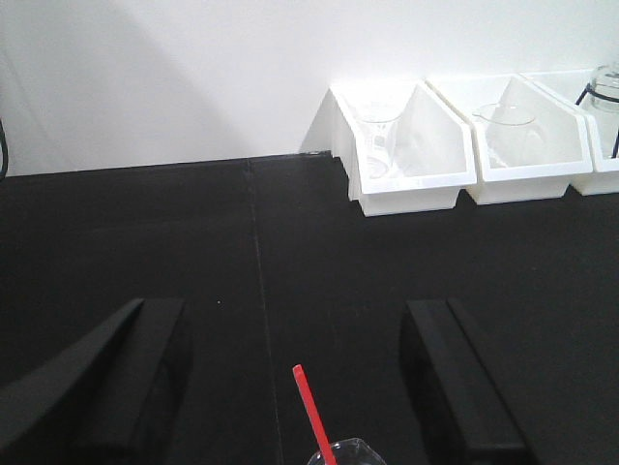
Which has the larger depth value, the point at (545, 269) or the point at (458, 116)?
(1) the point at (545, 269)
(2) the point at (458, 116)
(2) the point at (458, 116)
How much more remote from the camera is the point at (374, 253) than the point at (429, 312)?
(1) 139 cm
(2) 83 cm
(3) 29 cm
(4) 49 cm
(4) 49 cm
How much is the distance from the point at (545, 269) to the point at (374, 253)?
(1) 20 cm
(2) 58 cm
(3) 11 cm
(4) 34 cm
(1) 20 cm
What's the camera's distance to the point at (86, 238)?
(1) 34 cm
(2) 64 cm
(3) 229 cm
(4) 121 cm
(2) 64 cm
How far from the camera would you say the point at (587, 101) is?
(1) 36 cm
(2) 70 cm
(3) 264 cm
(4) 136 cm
(2) 70 cm
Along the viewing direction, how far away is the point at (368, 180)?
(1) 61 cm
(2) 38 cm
(1) 61 cm
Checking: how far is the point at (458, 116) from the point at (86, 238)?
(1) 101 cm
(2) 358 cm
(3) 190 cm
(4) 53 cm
(4) 53 cm
